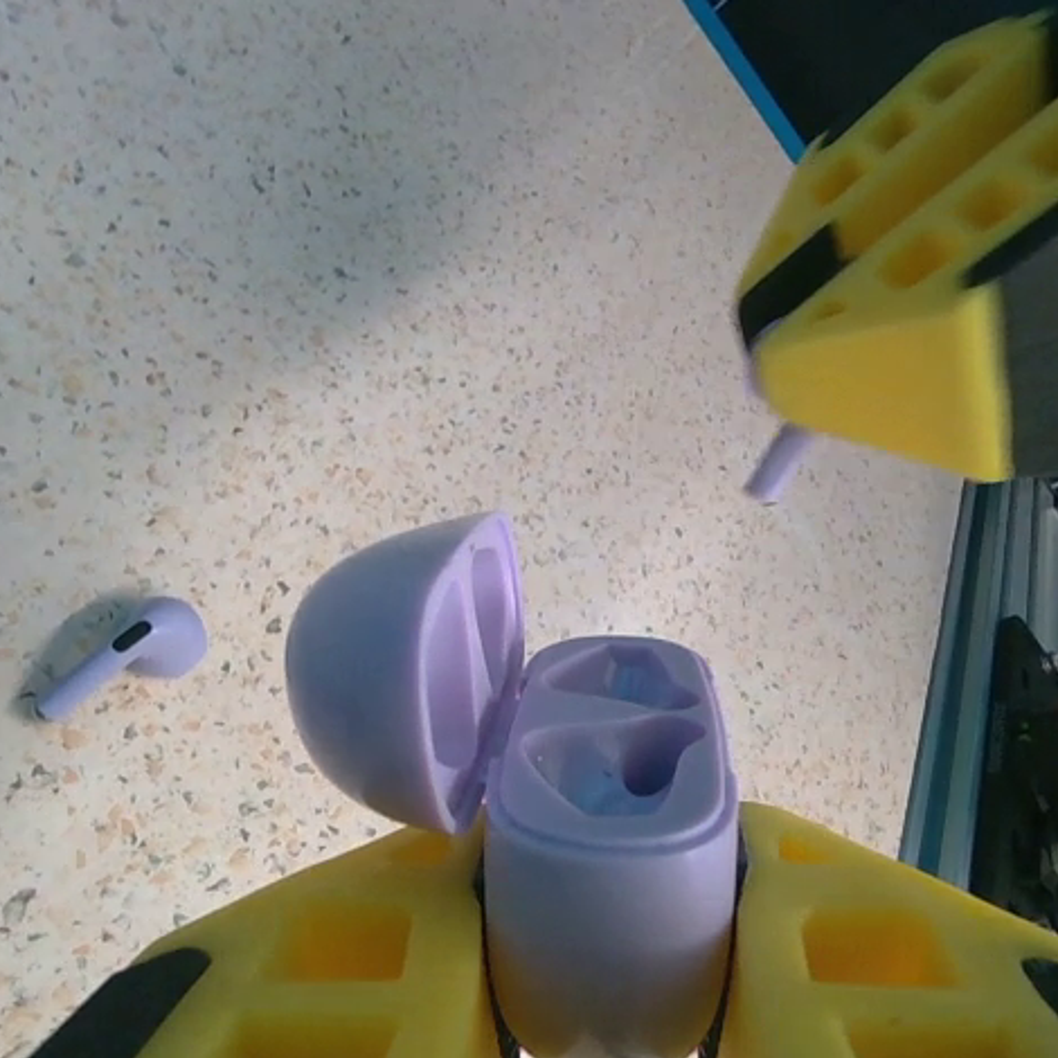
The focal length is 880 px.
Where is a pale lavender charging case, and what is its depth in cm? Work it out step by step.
Position in the image: (590, 748)
Endpoints: (385, 541), (717, 998)
Size in pixels = sqrt((717 - 385)^2 + (998 - 541)^2) = 565 px
Real size ≈ 4.8 cm
Distance = focal length * real size / size in pixels = 880 * 4.8 / 565 = 7.5 cm
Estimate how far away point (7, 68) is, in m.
0.204
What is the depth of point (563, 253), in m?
0.337
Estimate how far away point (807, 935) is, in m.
0.067
